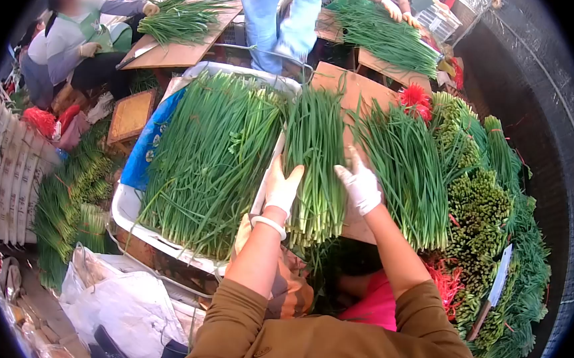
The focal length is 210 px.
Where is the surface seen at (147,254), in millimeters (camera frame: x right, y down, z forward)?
(-619, 328, 711)

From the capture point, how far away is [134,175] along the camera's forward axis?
516 mm

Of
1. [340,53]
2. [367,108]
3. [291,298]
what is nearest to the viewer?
[291,298]

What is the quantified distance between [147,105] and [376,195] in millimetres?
882

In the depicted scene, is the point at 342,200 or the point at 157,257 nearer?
the point at 342,200

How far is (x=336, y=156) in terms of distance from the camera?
502mm

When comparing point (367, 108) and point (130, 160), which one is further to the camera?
point (367, 108)

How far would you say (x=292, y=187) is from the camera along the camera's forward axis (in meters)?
0.42

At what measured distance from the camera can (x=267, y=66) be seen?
2.961 feet

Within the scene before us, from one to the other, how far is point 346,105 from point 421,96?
1.041 ft

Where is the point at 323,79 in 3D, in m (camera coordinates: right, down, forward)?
(0.121, -0.336, 0.625)

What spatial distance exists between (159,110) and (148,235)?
15.89 inches

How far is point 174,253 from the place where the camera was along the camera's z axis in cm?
44.6

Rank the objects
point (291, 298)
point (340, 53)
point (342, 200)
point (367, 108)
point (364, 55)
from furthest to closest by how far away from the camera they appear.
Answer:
point (340, 53)
point (364, 55)
point (367, 108)
point (342, 200)
point (291, 298)

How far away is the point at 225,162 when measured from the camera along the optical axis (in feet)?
2.04

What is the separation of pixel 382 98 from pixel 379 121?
129 millimetres

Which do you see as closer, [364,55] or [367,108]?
[367,108]

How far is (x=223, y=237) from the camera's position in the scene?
0.57 meters

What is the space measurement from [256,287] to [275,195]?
0.594 ft

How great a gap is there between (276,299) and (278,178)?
0.25 meters

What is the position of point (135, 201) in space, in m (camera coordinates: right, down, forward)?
(-0.504, 0.070, 0.543)

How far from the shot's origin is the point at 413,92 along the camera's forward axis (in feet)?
1.95

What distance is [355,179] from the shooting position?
0.40 m
